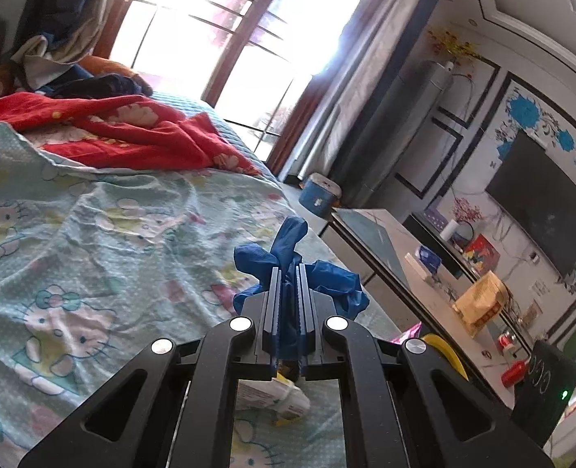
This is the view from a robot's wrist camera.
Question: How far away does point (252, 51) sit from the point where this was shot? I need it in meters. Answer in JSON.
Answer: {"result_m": 1.37}

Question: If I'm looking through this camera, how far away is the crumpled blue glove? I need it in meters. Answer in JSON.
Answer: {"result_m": 0.13}

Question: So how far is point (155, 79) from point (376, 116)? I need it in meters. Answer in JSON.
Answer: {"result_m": 1.85}

